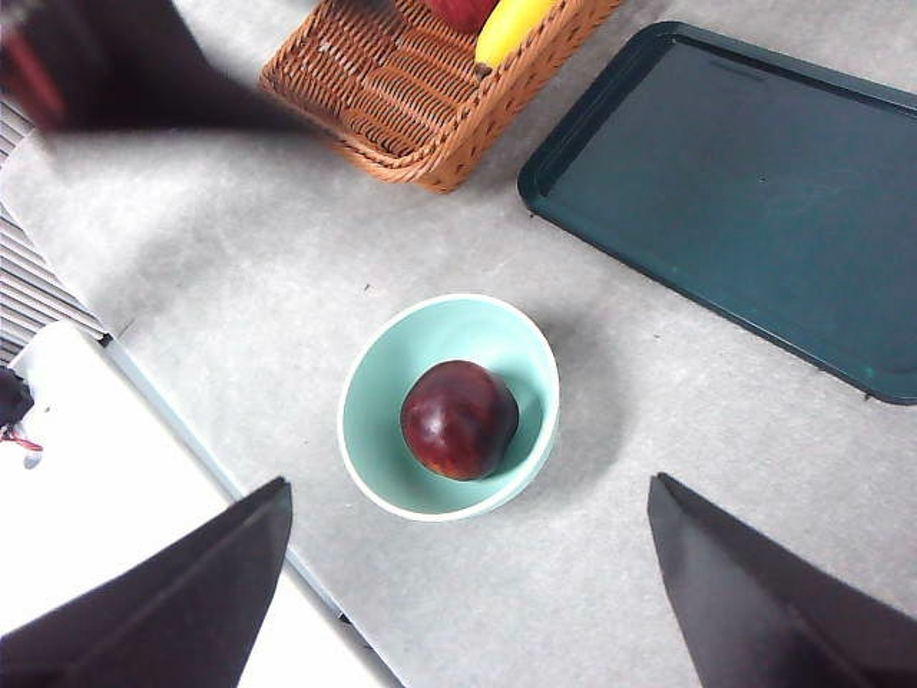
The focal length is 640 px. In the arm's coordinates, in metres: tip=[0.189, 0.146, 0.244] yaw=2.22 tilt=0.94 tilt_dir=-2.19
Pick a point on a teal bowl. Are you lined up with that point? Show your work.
Teal bowl: at (476, 328)
Going straight down, the gripper lands at: (642, 621)
Offset right in the picture ≈ -0.064 m
Offset up in the picture ≈ 0.143 m
Picture right, in the arm's axes = (cos(yaw), sin(yaw)) = (cos(2.22), sin(2.22)) = (-0.605, 0.797)
Picture up, in the arm's axes = (-sin(yaw), cos(yaw)) = (-0.797, -0.605)
Move = offset right × picture right + offset up × picture up = -0.064 × (-0.605, 0.797) + 0.143 × (-0.797, -0.605) = (-0.075, -0.138) m
Goal = tip + move = (0.189, 0.146) + (-0.075, -0.138) = (0.114, 0.008) m
Length of the move = √((-0.075)² + (-0.138)²) = 0.157 m
Lined up (within 0.02 m)? 0.157 ≥ 0.02, so no
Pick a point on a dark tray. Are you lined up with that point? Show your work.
Dark tray: at (742, 172)
Going straight down, the gripper lands at: (642, 621)
Offset right in the picture ≈ 0.088 m
Offset up in the picture ≈ 0.236 m
Picture right, in the arm's axes = (cos(yaw), sin(yaw)) = (cos(2.22), sin(2.22)) = (-0.605, 0.797)
Picture up, in the arm's axes = (-sin(yaw), cos(yaw)) = (-0.797, -0.605)
Move = offset right × picture right + offset up × picture up = 0.088 × (-0.605, 0.797) + 0.236 × (-0.797, -0.605) = (-0.241, -0.073) m
Goal = tip + move = (0.189, 0.146) + (-0.241, -0.073) = (-0.052, 0.073) m
Length of the move = √((-0.241)² + (-0.073)²) = 0.252 m
Lined up (within 0.02 m)? 0.252 ≥ 0.02, so no
